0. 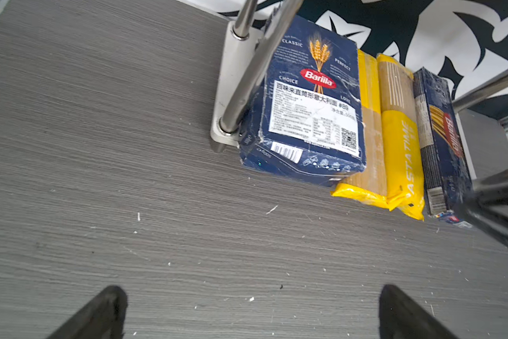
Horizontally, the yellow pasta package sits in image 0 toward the right.
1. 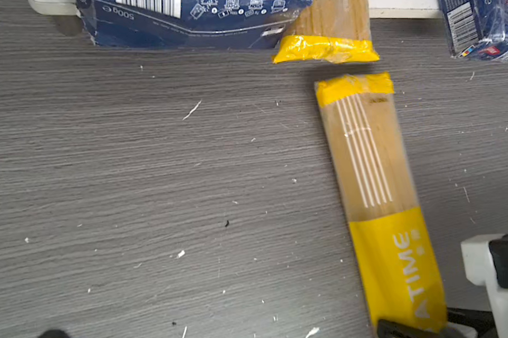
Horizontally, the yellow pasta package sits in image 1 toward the right.
